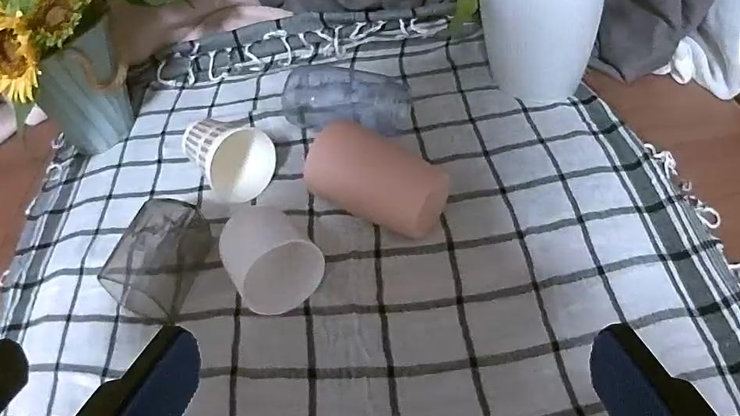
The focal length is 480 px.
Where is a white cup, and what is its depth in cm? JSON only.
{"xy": [276, 269], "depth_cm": 34.2}
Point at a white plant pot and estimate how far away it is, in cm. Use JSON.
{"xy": [540, 26], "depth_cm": 43.6}
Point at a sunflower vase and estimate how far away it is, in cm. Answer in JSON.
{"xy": [82, 93], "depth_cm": 46.9}
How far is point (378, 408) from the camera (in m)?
0.298
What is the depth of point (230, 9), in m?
0.628
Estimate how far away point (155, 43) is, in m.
0.598
